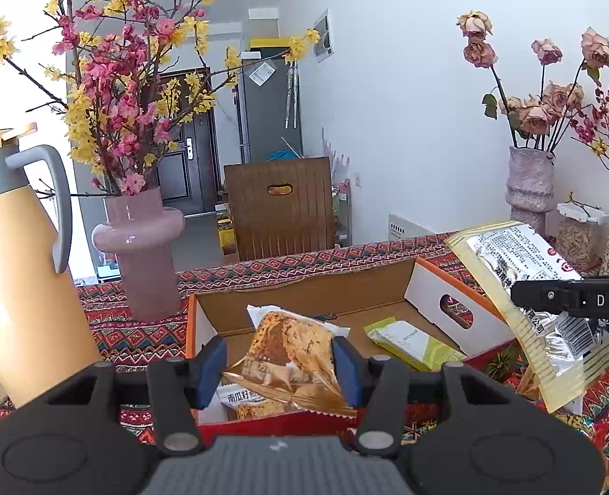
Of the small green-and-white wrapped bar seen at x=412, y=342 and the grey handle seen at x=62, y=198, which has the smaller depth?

The grey handle

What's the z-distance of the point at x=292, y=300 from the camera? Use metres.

0.444 metres

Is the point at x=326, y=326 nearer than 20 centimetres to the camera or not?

Yep

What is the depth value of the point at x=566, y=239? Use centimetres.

57.5 centimetres

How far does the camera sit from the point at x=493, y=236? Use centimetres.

24.6 centimetres

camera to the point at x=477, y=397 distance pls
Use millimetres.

81 millimetres

